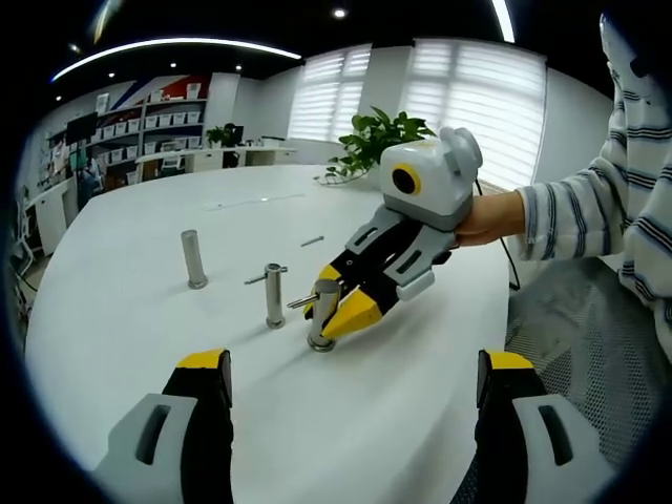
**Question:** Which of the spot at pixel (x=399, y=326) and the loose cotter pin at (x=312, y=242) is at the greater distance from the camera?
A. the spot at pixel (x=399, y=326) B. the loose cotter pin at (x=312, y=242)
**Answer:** B

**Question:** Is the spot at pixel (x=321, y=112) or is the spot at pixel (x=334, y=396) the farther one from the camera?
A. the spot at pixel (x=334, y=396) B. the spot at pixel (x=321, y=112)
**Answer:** B

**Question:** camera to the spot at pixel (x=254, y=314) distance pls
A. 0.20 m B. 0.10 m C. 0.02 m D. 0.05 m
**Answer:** A

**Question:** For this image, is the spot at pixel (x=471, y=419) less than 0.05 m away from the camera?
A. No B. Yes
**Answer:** A

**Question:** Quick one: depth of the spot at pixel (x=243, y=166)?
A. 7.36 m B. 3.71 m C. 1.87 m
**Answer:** B

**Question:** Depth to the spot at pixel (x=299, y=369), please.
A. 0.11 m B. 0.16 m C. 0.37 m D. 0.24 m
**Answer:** B

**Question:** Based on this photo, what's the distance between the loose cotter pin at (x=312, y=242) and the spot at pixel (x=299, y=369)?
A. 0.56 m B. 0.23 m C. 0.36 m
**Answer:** B

